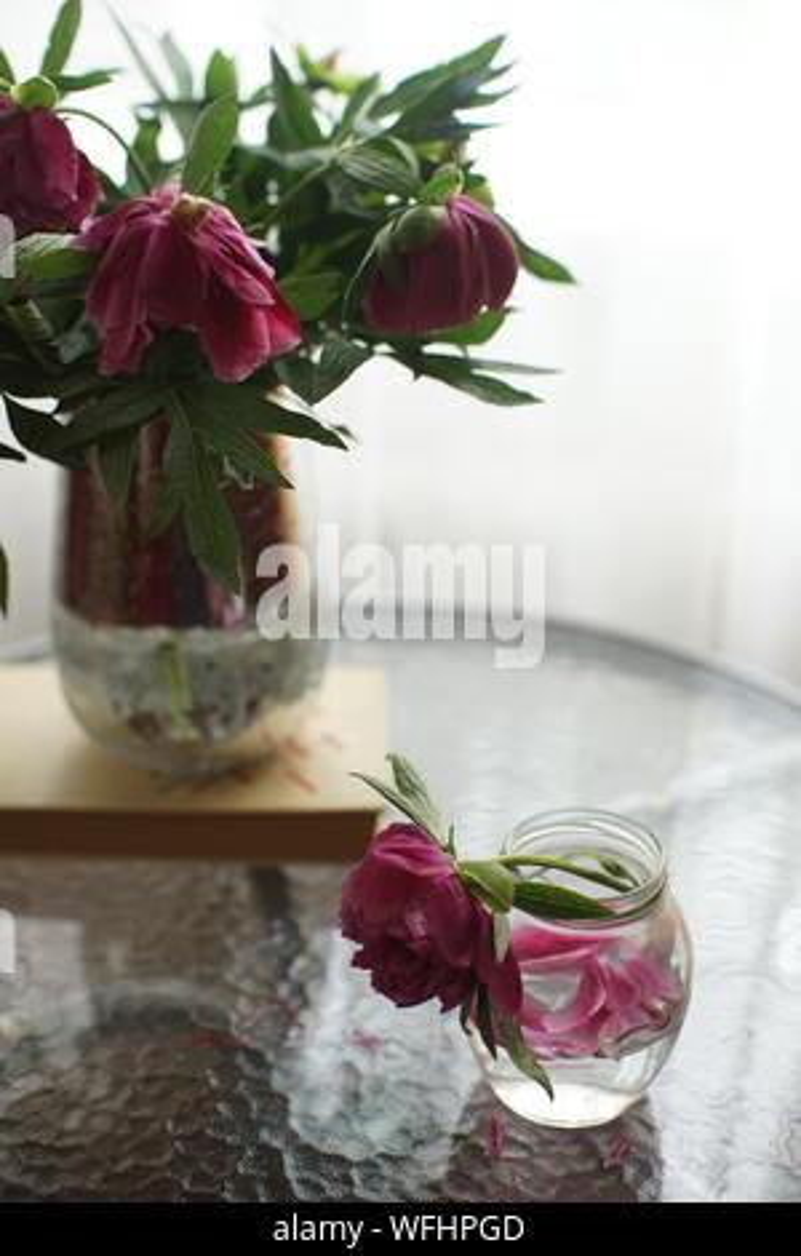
Question: From this photo, how wide is the glass vase near (x=180, y=623)? No need to be exact. Don't use digits.
Answer: One hundred forty-five millimetres.

Question: From this photo, how wide is the dark pink peony flower near (x=185, y=284)? No need to be exact. Don't use digits.
Answer: One hundred three millimetres.

Question: What's the depth to the glass vase near (x=180, y=623)? No need to be exact. Don't use digits.
Answer: One thousand one hundred ninety-four millimetres.

Question: How long is the green leaf near (x=201, y=503), as best you can tell? No need to be exact. Don't use digits.
Answer: Ninety-six millimetres.

